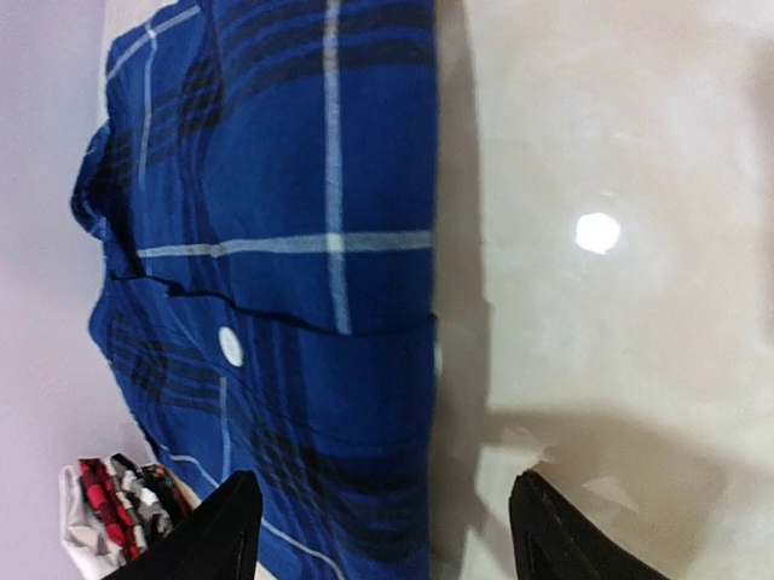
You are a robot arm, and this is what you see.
The plaid cloth seen at x=256, y=184 — how far ahead of the fingertips along the approach axis?
Answer: ~2.8 cm
Should the TCP slide left or right to align with the white button seen at x=230, y=343?
Answer: Left
If the gripper moves 2 cm in the direction it points, is it still short of the white button seen at x=230, y=343, or not? (Y/N)
Answer: Y
How far to the left or right of where the gripper is pointing is the plaid cloth seen at x=256, y=184?
Answer: Left by 2.9 cm
What is the vertical displacement of the plaid cloth seen at x=256, y=184 from the gripper axis in the gripper frame?
Answer: Up by 7.0 cm
What's the end-effector-frame vertical offset between the gripper's line and the white button seen at x=230, y=343?
Answer: Up by 2.0 cm
